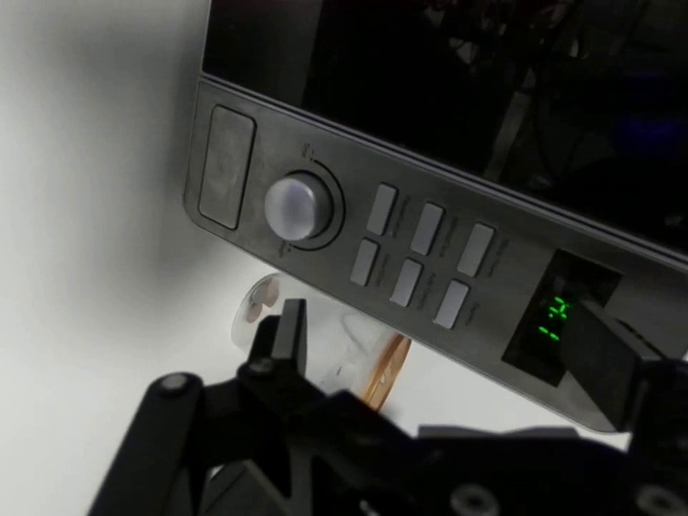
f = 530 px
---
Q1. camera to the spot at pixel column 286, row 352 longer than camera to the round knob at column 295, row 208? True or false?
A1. false

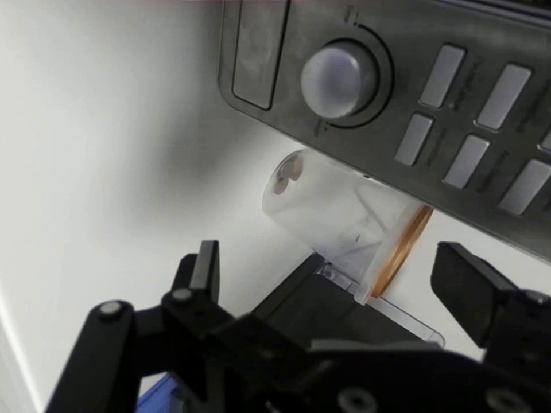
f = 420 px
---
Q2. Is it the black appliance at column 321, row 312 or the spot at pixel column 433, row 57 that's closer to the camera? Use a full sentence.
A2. The nearer to the camera, of the black appliance at column 321, row 312 and the spot at pixel column 433, row 57, is the spot at pixel column 433, row 57.

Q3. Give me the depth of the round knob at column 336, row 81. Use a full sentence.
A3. The round knob at column 336, row 81 sits 18.2 cm from the camera.

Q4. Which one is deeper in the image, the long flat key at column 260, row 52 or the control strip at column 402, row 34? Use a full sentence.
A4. Depth comparison of the control strip at column 402, row 34 and the long flat key at column 260, row 52: the farther is the long flat key.

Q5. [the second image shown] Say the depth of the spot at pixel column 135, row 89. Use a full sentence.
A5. The z-distance from the camera to the spot at pixel column 135, row 89 is 20.6 cm.

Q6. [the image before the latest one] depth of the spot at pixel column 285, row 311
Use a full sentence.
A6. The picture puts the spot at pixel column 285, row 311 at a depth of 14.9 cm.

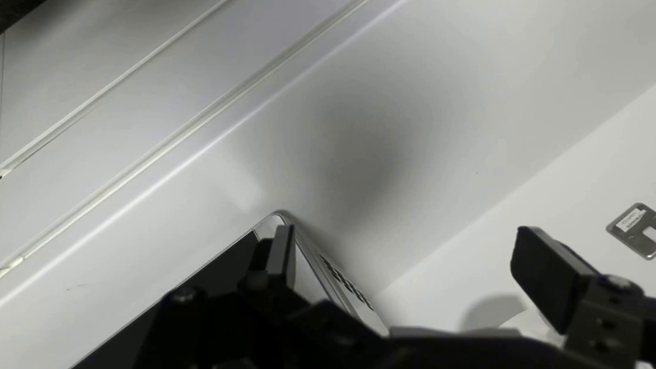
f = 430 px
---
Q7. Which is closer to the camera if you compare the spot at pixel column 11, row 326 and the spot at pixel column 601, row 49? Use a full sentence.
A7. Of the spot at pixel column 11, row 326 and the spot at pixel column 601, row 49, nearest the camera position is the spot at pixel column 11, row 326.

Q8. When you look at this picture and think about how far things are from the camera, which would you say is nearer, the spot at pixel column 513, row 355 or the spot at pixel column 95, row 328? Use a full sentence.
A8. Checking the spot at pixel column 513, row 355 against the spot at pixel column 95, row 328, the one with less depth is the spot at pixel column 513, row 355.

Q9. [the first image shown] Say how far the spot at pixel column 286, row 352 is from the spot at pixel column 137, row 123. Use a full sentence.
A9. From the spot at pixel column 286, row 352 to the spot at pixel column 137, row 123 it is 17.6 cm.

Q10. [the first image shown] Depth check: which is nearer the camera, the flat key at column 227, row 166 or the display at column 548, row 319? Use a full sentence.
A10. Between the display at column 548, row 319 and the flat key at column 227, row 166, the nearer to the camera turns out to be the display.

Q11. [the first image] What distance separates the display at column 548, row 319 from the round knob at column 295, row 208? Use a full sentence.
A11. The real-world distance between the display at column 548, row 319 and the round knob at column 295, row 208 is approximately 11.6 cm.

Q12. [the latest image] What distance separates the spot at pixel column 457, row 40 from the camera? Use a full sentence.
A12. The distance from the camera to the spot at pixel column 457, row 40 is 50.8 cm.

